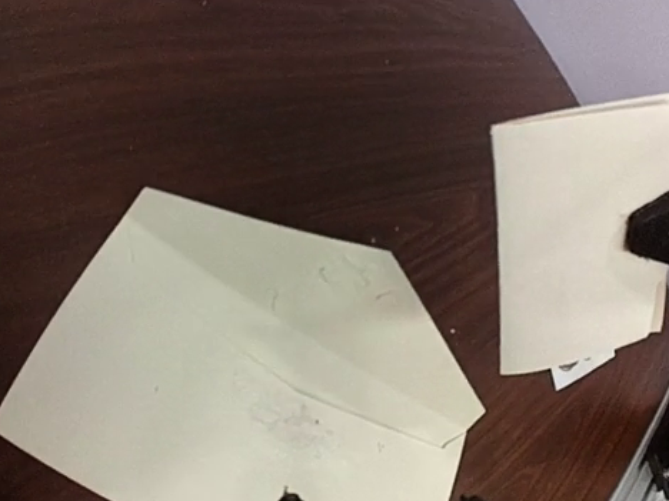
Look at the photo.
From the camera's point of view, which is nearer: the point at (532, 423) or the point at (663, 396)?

point at (532, 423)

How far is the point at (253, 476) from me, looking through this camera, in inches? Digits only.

7.6

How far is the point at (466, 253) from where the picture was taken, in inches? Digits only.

12.7

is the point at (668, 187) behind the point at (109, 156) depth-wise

No

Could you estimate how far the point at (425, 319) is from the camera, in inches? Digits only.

10.6

